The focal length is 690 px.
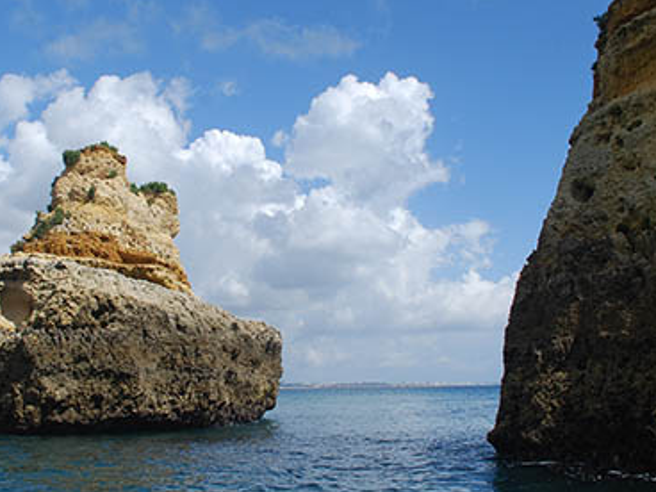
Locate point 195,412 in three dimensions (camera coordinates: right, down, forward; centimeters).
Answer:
(-475, 592, 2441)

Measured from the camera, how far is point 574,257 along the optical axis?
14.5 metres

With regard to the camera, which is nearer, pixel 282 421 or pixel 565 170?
pixel 565 170

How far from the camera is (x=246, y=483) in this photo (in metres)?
13.8

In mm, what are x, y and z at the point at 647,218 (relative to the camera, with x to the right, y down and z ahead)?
(6154, -540, 13557)

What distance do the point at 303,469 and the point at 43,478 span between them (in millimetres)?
5876

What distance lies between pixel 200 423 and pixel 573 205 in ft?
52.1

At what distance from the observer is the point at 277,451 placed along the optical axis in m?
19.7

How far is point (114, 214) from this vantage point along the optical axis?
2786 cm

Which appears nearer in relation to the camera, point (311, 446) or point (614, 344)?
point (614, 344)

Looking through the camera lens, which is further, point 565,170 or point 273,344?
point 273,344

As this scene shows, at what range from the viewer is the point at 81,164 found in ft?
95.0

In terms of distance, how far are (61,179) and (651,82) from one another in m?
22.7

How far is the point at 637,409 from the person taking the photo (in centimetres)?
1269

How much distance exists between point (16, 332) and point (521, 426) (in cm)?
1457

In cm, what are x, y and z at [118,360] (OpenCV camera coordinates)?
(-657, 359, 2131)

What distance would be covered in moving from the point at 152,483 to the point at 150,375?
9459 mm

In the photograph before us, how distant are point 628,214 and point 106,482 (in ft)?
37.4

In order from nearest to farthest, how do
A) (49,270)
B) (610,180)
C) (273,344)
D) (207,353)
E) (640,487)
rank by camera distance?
(640,487), (610,180), (49,270), (207,353), (273,344)

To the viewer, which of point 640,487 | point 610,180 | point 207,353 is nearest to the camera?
point 640,487

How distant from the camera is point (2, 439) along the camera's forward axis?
19097mm

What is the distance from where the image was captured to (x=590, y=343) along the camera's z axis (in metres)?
13.6

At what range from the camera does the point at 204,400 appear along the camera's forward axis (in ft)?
81.4
